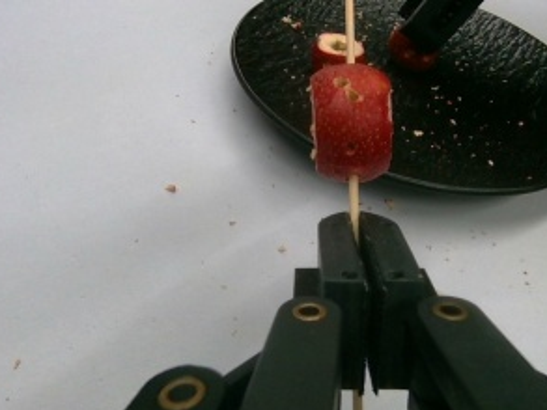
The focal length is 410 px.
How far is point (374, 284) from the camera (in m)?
0.081
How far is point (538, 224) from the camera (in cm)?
19.1
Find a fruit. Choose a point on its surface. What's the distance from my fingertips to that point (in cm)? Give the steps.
Where the fingertips would meet: at (346, 250), depth ≈ 11.4 cm
Fruit: at (351, 86), depth ≈ 8.4 cm
Forward = object depth - fingertip depth = 8.4 - 11.4 = -3.0 cm
Right of the fingertips ≈ -0.1 cm
Down from the fingertips ≈ -3.6 cm
Total distance = sqrt(forward^2 + right^2 + down^2) = sqrt((-3.0)^2 + (-0.1)^2 + (-3.6)^2) = 4.7 cm
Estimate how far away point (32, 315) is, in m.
0.133
